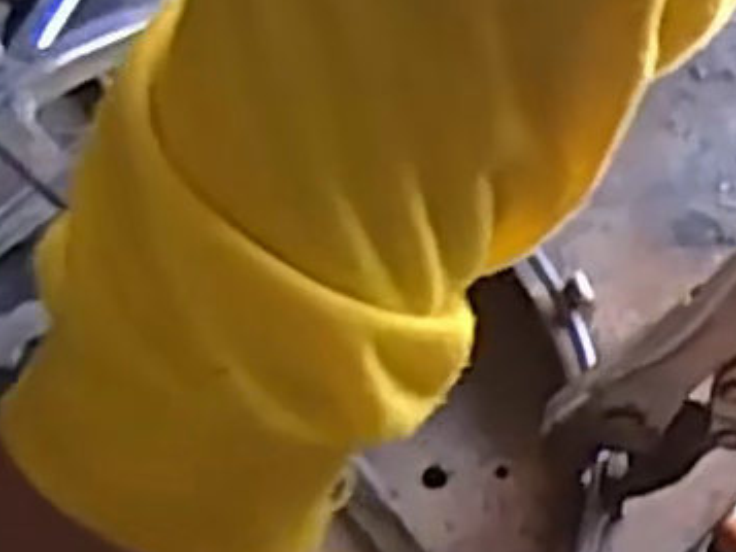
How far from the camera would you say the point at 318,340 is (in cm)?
23.8

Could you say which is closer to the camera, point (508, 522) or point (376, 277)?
point (376, 277)

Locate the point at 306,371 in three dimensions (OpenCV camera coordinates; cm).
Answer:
(-1.0, 1.6, 24.0)

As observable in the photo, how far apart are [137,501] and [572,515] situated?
0.622ft

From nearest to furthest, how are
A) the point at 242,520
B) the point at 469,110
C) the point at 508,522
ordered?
the point at 469,110, the point at 242,520, the point at 508,522

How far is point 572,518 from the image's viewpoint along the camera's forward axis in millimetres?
412

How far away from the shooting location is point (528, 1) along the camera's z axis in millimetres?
223

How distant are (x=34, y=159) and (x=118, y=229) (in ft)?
0.375

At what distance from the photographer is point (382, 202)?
0.237 metres

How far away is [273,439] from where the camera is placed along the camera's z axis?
24.6 centimetres

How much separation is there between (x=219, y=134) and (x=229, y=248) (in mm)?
19

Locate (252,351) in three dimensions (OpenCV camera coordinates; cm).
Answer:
(-1.9, 1.3, 23.7)

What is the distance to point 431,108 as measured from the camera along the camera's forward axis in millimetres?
230

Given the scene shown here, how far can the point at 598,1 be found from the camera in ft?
0.737

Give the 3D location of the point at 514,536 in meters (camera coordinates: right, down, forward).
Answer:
(0.043, 0.077, 0.416)

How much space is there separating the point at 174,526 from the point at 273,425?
1.20 inches

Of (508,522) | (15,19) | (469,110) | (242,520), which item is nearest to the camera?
(469,110)

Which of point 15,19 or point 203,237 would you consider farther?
point 15,19

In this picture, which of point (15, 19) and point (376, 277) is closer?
point (376, 277)

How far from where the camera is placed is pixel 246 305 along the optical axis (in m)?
0.235

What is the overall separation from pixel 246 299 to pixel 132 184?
30 mm

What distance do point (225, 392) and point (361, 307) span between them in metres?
0.027

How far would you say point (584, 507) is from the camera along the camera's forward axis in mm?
412
